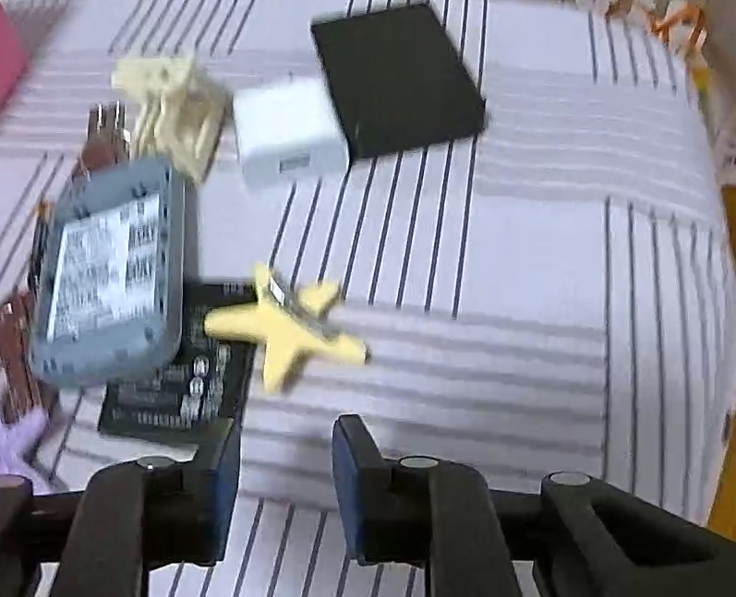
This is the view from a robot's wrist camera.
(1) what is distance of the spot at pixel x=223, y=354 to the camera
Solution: Approximately 23.5 cm.
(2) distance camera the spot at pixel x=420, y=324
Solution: About 24.5 cm from the camera.
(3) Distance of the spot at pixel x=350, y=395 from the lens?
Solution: Its depth is about 23.2 cm.
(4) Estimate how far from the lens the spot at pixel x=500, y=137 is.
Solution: 29.0 cm or so.
